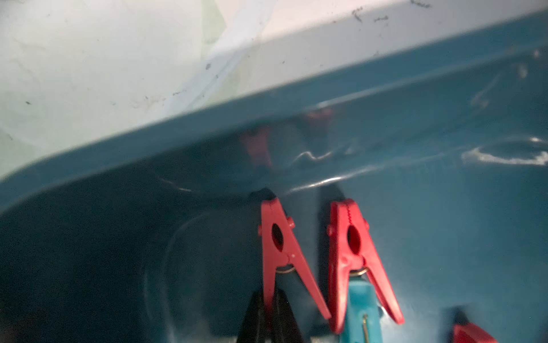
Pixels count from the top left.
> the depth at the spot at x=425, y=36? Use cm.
~9.3 cm
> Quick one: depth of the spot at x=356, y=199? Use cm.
~9.1 cm
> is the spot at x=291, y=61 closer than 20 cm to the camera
Yes
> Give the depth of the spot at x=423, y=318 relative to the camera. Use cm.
~9.0 cm
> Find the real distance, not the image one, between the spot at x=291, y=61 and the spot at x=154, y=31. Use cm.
~7.3 cm
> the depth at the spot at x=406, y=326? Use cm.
~9.0 cm
